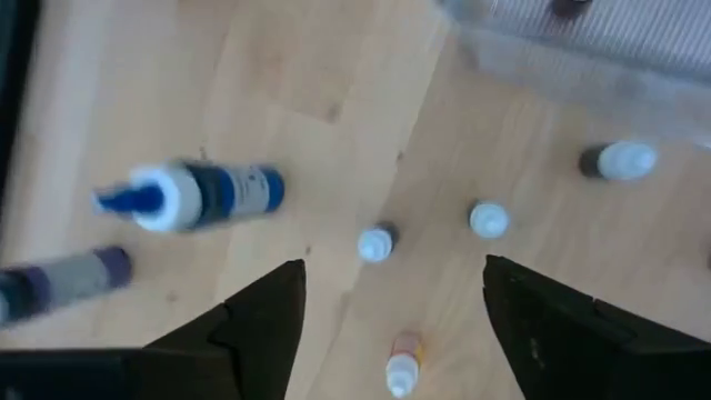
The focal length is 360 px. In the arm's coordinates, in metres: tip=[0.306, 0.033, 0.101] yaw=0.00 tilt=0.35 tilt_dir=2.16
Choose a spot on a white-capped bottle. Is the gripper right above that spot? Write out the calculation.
White-capped bottle: pixel (376, 243)
Where the gripper would land: (412, 223)
Error right in the picture ≈ -0.019 m
Error up in the picture ≈ -0.009 m
Picture right, in the arm's axes = (cos(yaw), sin(yaw)) = (cos(0.00), sin(0.00)) = (1.000, 0.000)
Picture up, in the arm's axes = (-sin(yaw), cos(yaw)) = (0.000, 1.000)
Move = error right × picture right + error up × picture up = -0.019 × (1.000, 0.000) + (-0.009) × (0.000, 1.000) = (-0.019, -0.009) m
Goal = tip + move = (0.306, 0.033) + (-0.019, -0.009) = (0.287, 0.024) m
Distance to move = √((-0.019)² + (-0.009)²) = 0.021 m
Lined up (within 0.02 m)? 0.021 ≥ 0.02, so no
